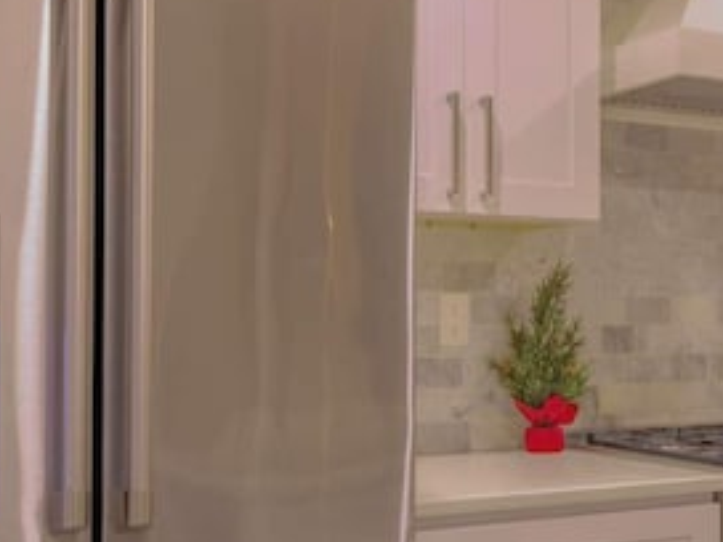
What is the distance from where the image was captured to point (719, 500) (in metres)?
2.21

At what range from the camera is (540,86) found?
8.14 feet

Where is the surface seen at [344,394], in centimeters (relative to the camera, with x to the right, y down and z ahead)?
(-2, 18, 166)

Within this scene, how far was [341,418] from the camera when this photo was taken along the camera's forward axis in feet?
5.43

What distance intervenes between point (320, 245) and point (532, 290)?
1246 mm

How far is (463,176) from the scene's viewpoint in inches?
93.6

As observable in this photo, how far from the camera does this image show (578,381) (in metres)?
2.66

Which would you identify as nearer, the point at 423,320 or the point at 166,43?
the point at 166,43

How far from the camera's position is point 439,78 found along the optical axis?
2367mm

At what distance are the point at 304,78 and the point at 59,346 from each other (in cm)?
50

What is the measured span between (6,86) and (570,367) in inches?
61.4

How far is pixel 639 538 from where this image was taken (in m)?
2.13

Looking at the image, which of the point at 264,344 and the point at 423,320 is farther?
the point at 423,320

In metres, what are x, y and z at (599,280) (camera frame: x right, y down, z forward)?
(0.60, 0.02, 2.88)

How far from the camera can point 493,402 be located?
2.74m

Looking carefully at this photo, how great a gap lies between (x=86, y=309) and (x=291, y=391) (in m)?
0.30

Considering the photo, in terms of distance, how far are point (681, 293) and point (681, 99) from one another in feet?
1.70

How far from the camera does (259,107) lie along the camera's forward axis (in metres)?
1.63

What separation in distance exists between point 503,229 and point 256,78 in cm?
126

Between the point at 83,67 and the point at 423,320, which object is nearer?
the point at 83,67

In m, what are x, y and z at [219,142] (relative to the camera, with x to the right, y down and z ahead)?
(-0.19, -0.17, 1.60)
